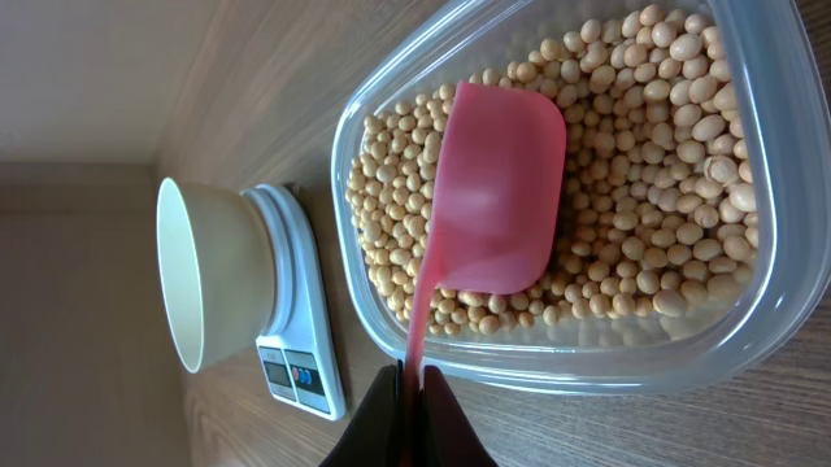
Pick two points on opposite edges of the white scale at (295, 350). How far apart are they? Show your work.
Physical span ≈ 21.3 cm
Edge pixels: (265, 186), (307, 412)
Apparent span = √((307 - 265)² + (412 - 186)²) = 230 px
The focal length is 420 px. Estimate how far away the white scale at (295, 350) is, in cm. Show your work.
Distance from the camera = focal length · physical span / apparent span = 420 · 21.3 / 230 = 38.9 cm
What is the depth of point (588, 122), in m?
0.14
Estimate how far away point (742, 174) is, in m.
0.11
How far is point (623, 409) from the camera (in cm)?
17.3
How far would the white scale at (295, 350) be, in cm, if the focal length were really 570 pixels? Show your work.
Distance from the camera = focal length · physical span / apparent span = 570 · 21.3 / 230 = 52.8 cm
